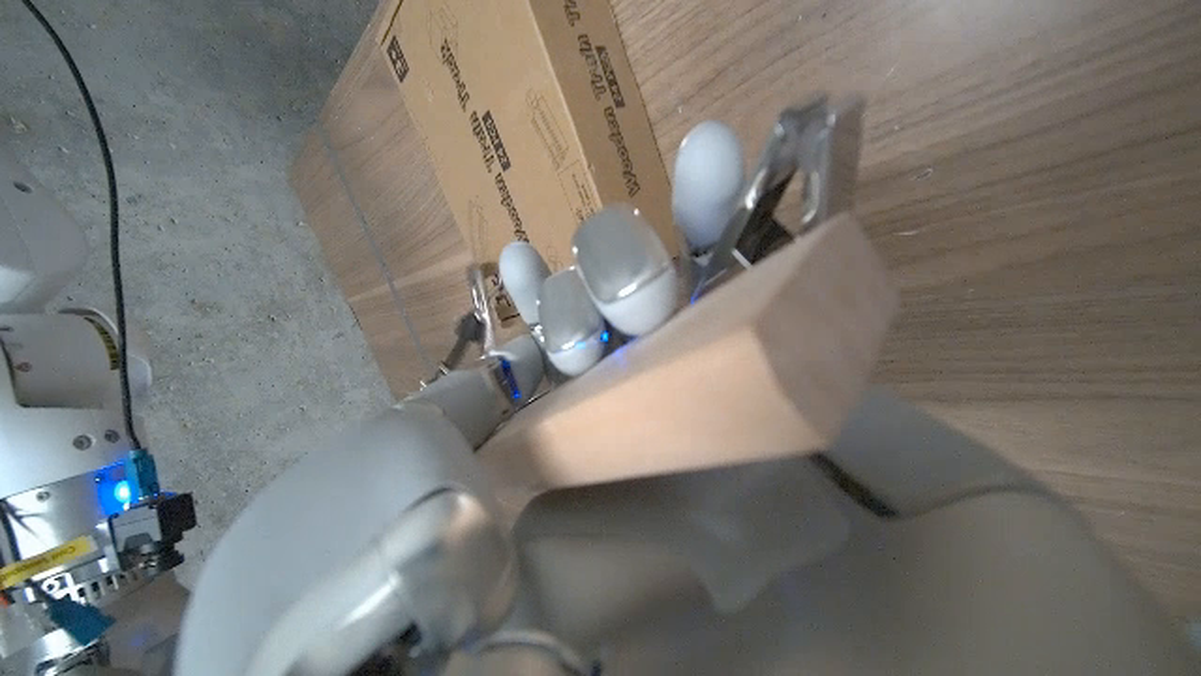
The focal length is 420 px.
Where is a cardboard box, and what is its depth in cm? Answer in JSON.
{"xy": [511, 66], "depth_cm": 22.5}
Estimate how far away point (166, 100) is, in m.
0.619
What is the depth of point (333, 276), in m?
0.762
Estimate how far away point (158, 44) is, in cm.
61.6
